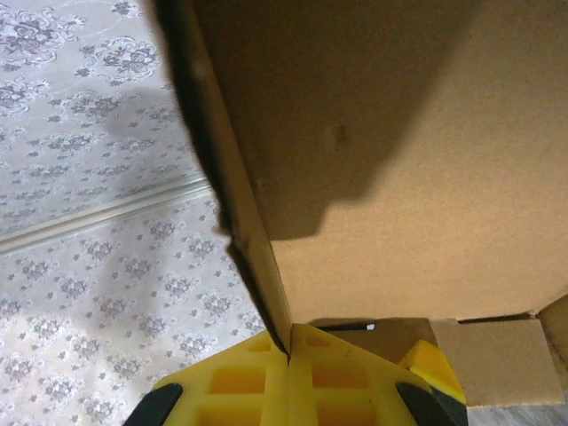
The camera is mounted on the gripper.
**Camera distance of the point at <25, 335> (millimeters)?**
From the lens, the point at <25, 335> is about 655 millimetres away.

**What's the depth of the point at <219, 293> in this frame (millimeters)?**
Looking through the camera, the point at <219, 293> is about 672 millimetres away.

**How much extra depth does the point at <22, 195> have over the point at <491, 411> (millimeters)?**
The point at <22, 195> is more remote from the camera than the point at <491, 411> by 203 millimetres.

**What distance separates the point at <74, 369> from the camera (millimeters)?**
Seen from the camera, the point at <74, 369> lies at a depth of 644 millimetres.

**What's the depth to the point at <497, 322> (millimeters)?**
The point at <497, 322> appears at a camera distance of 226 millimetres.

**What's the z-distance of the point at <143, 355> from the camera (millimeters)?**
The range from the camera to the point at <143, 355> is 650 millimetres.

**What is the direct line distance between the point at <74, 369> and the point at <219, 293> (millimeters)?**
In the real scene, the point at <74, 369> and the point at <219, 293> are separated by 304 millimetres, point to point.

